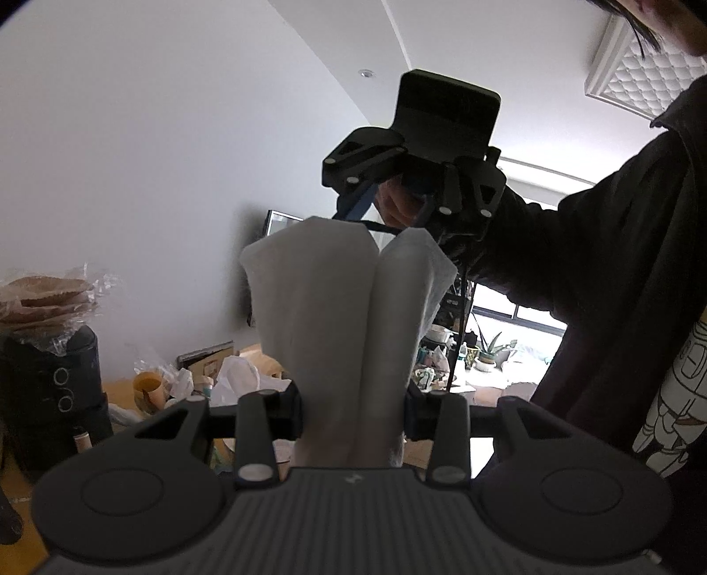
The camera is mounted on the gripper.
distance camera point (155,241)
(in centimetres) I'd estimate 94.5 cm.
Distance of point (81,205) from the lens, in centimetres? About 65.6 cm from the camera.
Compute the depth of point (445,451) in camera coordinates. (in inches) About 2.7 in.
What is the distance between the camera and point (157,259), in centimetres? About 96.9 cm from the camera.
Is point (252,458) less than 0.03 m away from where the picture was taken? No.
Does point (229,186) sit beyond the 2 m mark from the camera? No.
